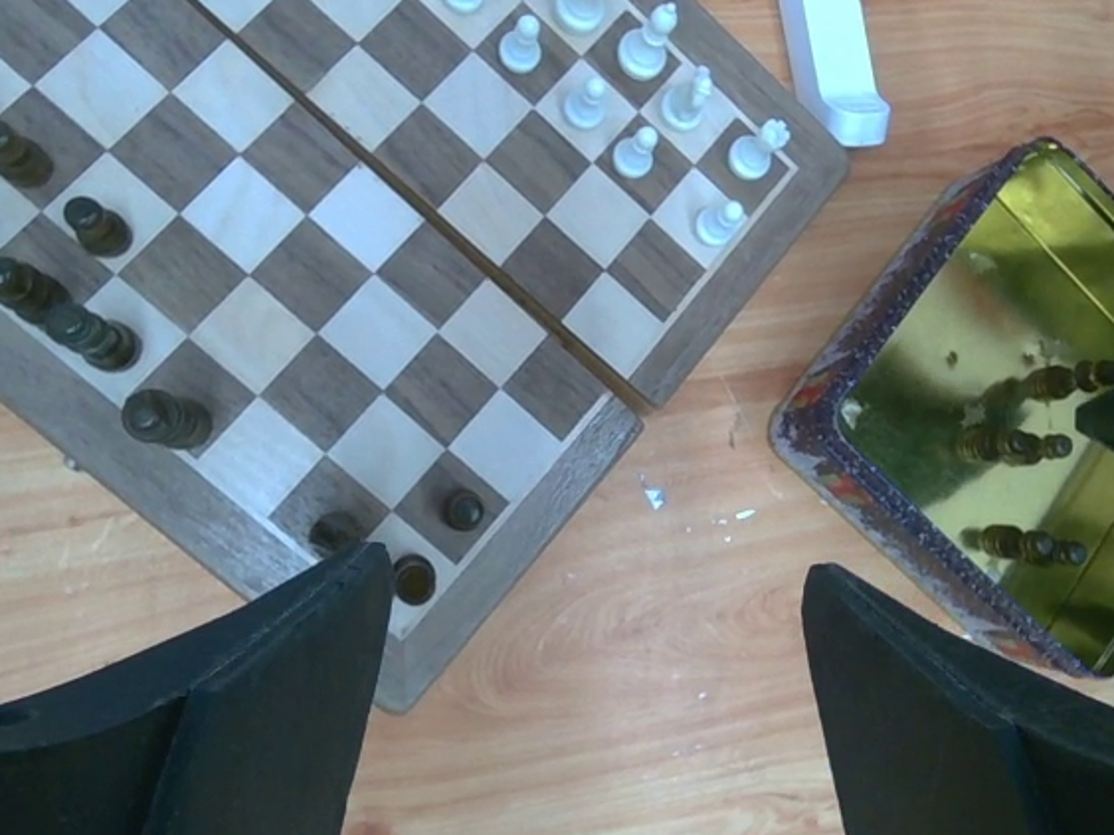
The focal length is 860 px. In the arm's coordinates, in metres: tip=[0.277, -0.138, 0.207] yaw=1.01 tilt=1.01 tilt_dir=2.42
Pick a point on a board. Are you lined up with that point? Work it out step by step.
Board: at (386, 384)
Where the gripper would land if lowered straight down: (480, 559)
Error right in the image: about -0.037 m
Error up in the image: about 0.062 m
Image right, in the arm's axes = (cos(yaw), sin(yaw)) = (cos(1.01), sin(1.01)) = (0.532, 0.847)
Image up, in the arm's axes = (-sin(yaw), cos(yaw)) = (-0.847, 0.532)
Move = error right * image right + error up * image up = -0.037 * (0.532, 0.847) + 0.062 * (-0.847, 0.532) = (-0.072, 0.002) m
Goal = tip + move = (0.277, -0.138) + (-0.072, 0.002) = (0.205, -0.136) m
Length of the move = sqrt((-0.072)^2 + 0.002^2) = 0.072 m
Lined up (within 0.02 m)? 0.072 >= 0.02, so no
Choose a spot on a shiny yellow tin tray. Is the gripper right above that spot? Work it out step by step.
Shiny yellow tin tray: at (1033, 285)
Where the gripper would land if lowered straight down: (480, 559)
Error right in the image: about 0.263 m
Error up in the image: about 0.137 m
Image right, in the arm's axes = (cos(yaw), sin(yaw)) = (cos(1.01), sin(1.01)) = (0.532, 0.847)
Image up, in the arm's axes = (-sin(yaw), cos(yaw)) = (-0.847, 0.532)
Move = error right * image right + error up * image up = 0.263 * (0.532, 0.847) + 0.137 * (-0.847, 0.532) = (0.024, 0.296) m
Goal = tip + move = (0.277, -0.138) + (0.024, 0.296) = (0.301, 0.158) m
Length of the move = sqrt(0.024^2 + 0.296^2) = 0.297 m
Lined up (within 0.02 m)? 0.297 >= 0.02, so no
